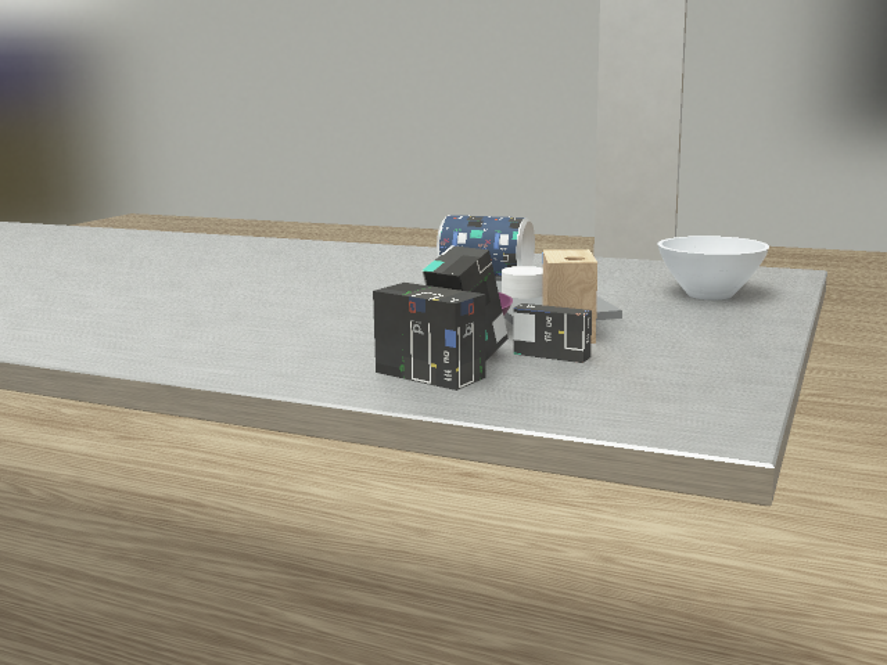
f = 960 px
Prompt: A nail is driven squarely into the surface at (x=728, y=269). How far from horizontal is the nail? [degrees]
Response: 29

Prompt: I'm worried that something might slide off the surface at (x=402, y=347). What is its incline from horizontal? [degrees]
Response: 90

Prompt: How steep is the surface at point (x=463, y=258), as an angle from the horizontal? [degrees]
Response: 19

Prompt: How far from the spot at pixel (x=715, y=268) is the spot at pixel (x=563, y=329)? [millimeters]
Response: 272

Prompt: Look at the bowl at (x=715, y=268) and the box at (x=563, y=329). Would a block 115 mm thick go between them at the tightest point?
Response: Yes.

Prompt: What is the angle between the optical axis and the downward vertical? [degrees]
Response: 75

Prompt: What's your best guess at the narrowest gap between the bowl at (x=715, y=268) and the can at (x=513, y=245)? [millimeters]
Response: 167

